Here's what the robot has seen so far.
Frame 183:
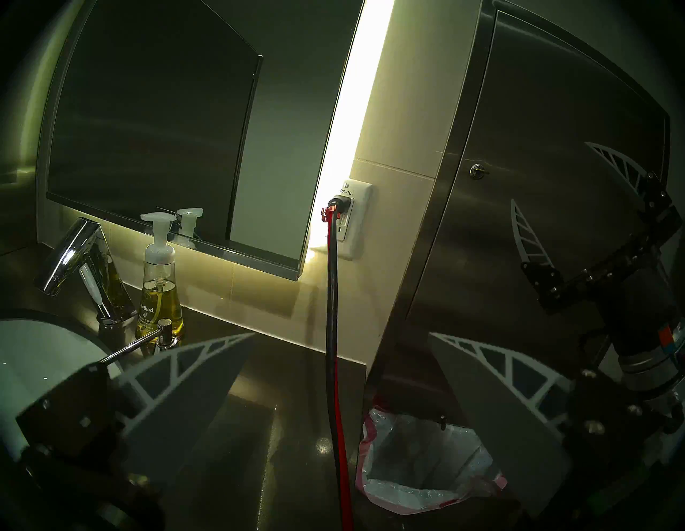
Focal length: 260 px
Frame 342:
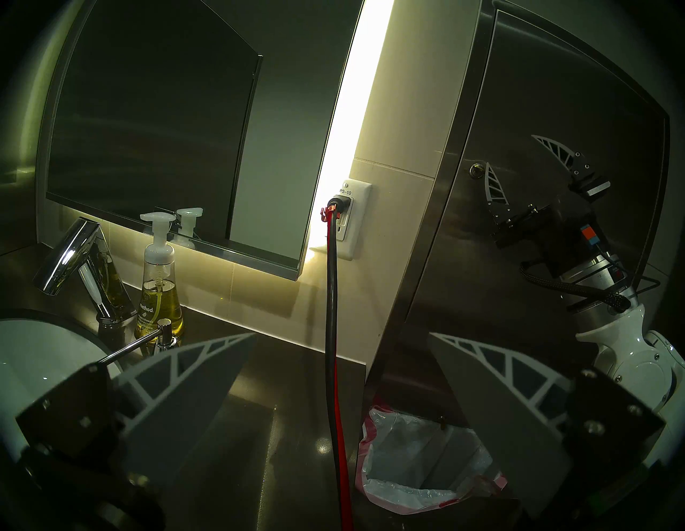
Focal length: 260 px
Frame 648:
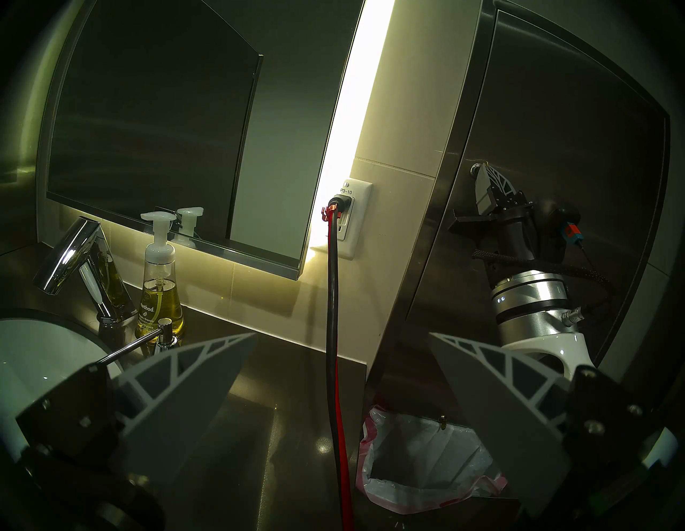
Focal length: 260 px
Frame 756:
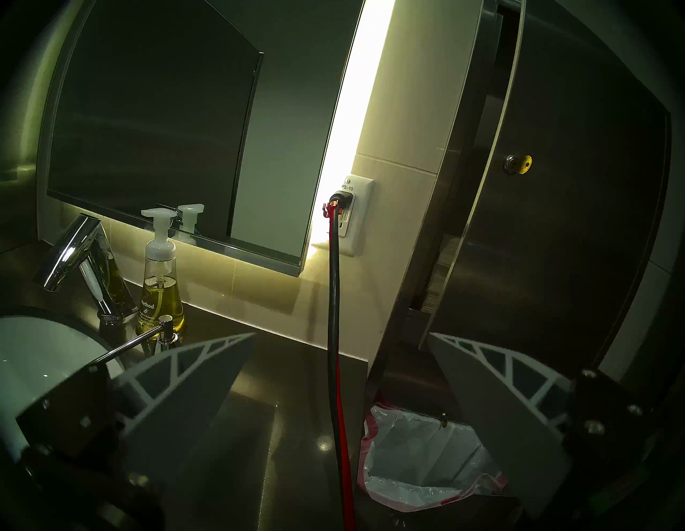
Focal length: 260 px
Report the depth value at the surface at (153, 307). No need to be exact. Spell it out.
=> fourteen inches
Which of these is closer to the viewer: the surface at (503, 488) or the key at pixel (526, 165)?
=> the key at pixel (526, 165)
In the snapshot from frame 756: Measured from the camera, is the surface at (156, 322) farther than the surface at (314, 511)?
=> yes
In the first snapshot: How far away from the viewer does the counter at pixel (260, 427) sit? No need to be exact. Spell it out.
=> twelve inches
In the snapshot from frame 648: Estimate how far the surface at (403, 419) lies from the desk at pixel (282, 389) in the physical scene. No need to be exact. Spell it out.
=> fourteen inches
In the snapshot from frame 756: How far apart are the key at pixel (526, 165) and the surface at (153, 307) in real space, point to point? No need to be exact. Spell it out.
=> twenty-three inches
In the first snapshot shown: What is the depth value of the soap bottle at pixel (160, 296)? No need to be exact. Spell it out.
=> fifteen inches
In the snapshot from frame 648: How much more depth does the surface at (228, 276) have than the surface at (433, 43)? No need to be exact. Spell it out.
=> six inches
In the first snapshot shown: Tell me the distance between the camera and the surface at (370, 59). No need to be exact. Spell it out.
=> thirteen inches
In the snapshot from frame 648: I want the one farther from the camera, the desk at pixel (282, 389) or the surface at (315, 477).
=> the desk at pixel (282, 389)
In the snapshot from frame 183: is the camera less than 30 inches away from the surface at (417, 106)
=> yes
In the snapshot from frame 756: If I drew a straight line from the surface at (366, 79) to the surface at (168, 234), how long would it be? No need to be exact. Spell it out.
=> fifteen inches
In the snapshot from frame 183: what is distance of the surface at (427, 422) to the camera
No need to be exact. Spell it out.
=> twenty-two inches
